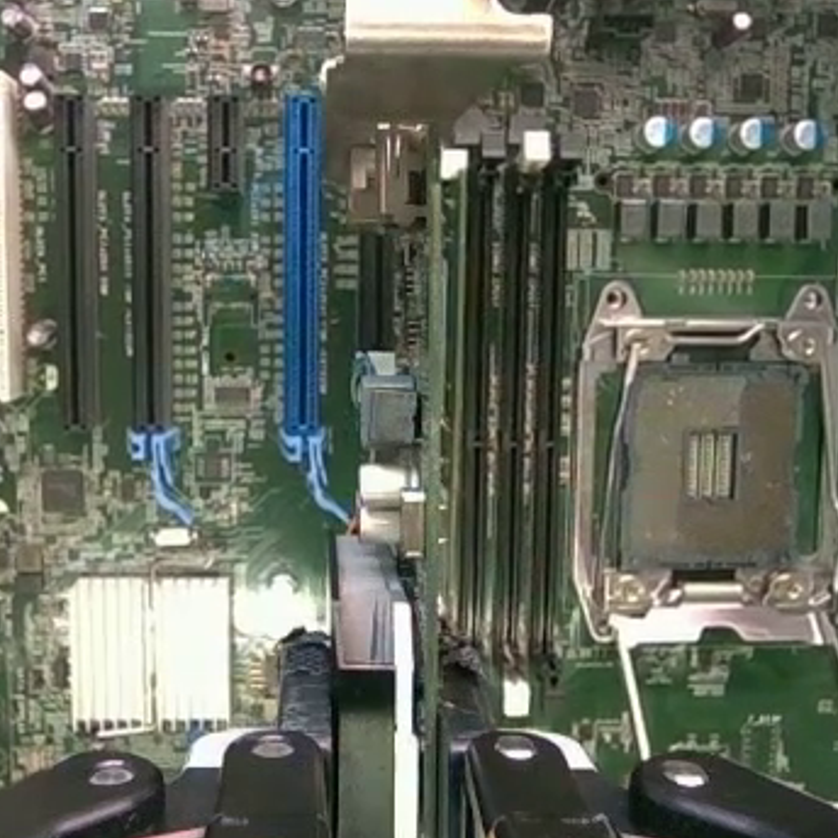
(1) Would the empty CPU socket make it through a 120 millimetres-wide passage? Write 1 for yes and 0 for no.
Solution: 1
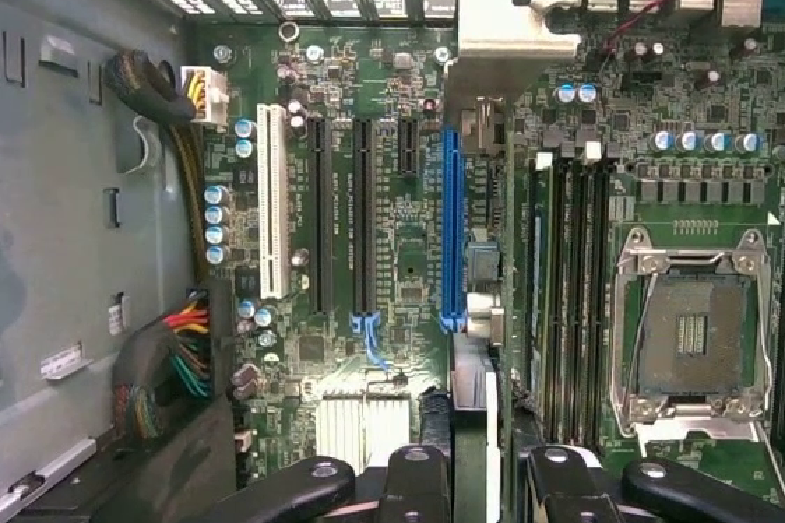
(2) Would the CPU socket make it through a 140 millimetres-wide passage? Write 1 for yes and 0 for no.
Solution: 1
